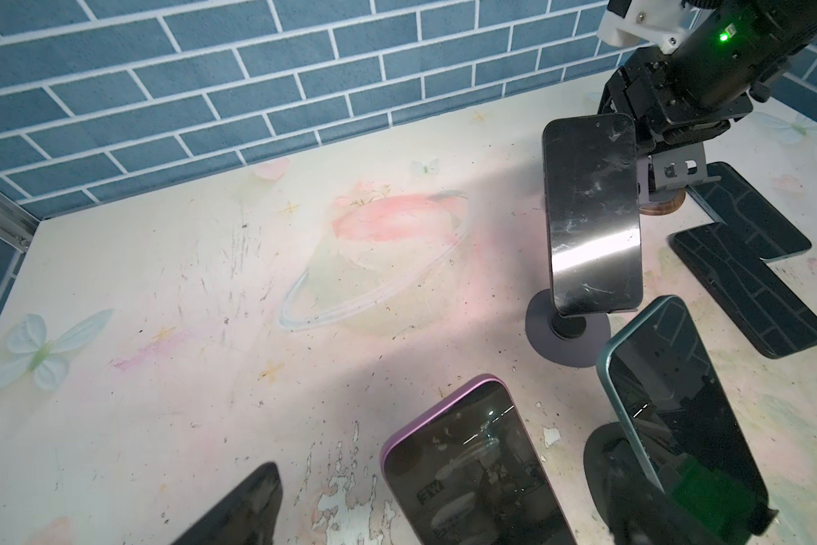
Give me the side offset to the purple-edged phone located at [460, 463], measured from the fingertips. Answer in m. Return JSON. Positive means right.
=> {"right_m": 0.011}
i need the depth for the black phone located at [771, 315]
Answer in m. Return JSON.
=> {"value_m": 0.323}
What's the sideways correction so the jaws line up with the black phone located at [771, 315], in m? Return JSON. Use signs: + is right.
=> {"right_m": 0.332}
what is distance of the purple-edged phone located at [460, 463] to the camera
Answer in m. Return JSON.
=> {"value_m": 0.160}
